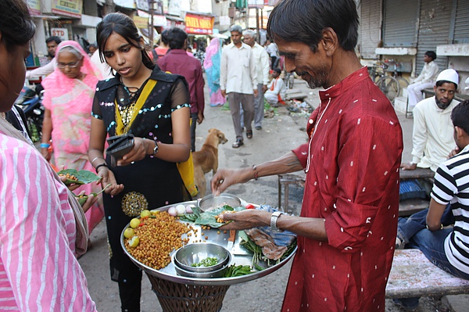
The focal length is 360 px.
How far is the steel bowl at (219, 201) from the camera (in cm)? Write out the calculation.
Opposite edges: (197, 204), (240, 199)
Real span ~ 27.4 cm
Apparent span = sqrt((240 - 197)**2 + (204 - 199)**2) = 43 px
Depth = focal length * real span / apparent span = 360 * 27.4 / 43 = 229.4 cm
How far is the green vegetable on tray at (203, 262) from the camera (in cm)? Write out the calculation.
Opposite edges: (191, 266), (218, 259)
Real span ~ 13.6 cm
Apparent span = sqrt((218 - 191)**2 + (266 - 259)**2) = 28 px
Depth = focal length * real span / apparent span = 360 * 13.6 / 28 = 174.9 cm
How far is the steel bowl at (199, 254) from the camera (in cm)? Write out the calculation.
Opposite edges: (173, 257), (229, 257)
Real span ~ 28.6 cm
Apparent span = 229 - 173 = 56 px
Depth = focal length * real span / apparent span = 360 * 28.6 / 56 = 183.9 cm
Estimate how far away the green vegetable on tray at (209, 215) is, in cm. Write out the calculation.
Opposite edges: (185, 214), (244, 209)
Real span ~ 34.3 cm
Apparent span = sqrt((244 - 185)**2 + (214 - 209)**2) = 59 px
Depth = focal length * real span / apparent span = 360 * 34.3 / 59 = 209.3 cm
